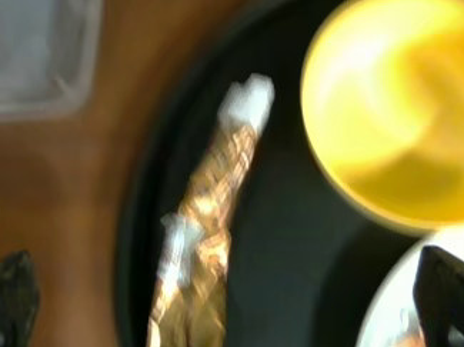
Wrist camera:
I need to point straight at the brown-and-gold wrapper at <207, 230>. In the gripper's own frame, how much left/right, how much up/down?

Left by 1.1 cm; down by 8.5 cm.

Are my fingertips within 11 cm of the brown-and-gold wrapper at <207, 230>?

No.

